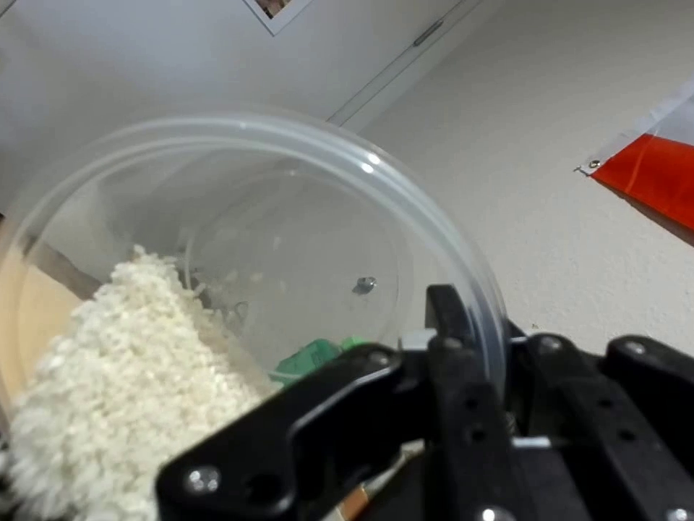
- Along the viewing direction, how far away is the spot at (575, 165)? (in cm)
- about 137.8 centimetres
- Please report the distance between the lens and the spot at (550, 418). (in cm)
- about 9.6 centimetres
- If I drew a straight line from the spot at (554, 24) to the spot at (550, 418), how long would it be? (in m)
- about 2.161 metres
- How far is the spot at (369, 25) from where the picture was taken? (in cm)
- about 222.3 centimetres
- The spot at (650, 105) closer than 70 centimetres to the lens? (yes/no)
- no
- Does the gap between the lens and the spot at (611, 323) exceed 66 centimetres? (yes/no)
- yes
